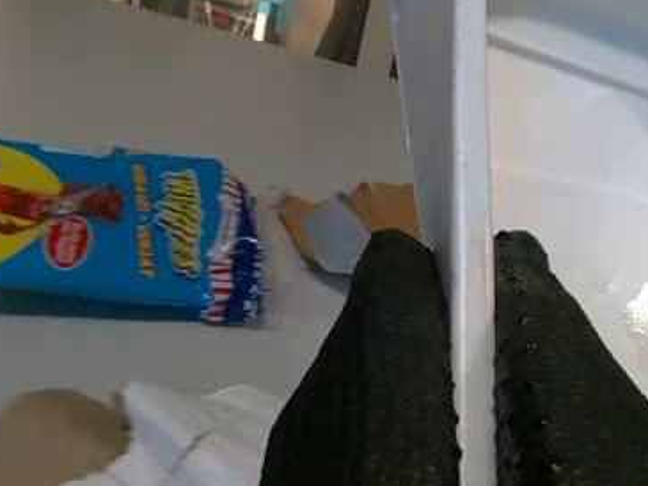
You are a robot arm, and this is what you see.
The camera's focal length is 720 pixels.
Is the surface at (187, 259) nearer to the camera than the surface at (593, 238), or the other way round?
surface at (593, 238)
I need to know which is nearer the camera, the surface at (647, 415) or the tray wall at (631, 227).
surface at (647, 415)
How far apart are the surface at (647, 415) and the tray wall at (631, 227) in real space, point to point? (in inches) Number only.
3.5
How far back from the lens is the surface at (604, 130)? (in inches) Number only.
5.9
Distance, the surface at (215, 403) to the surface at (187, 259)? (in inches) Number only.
3.0
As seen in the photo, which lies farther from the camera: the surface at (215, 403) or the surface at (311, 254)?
surface at (311, 254)
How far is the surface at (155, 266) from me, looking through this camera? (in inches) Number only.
13.0
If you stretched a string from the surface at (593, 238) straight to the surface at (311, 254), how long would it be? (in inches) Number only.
10.5
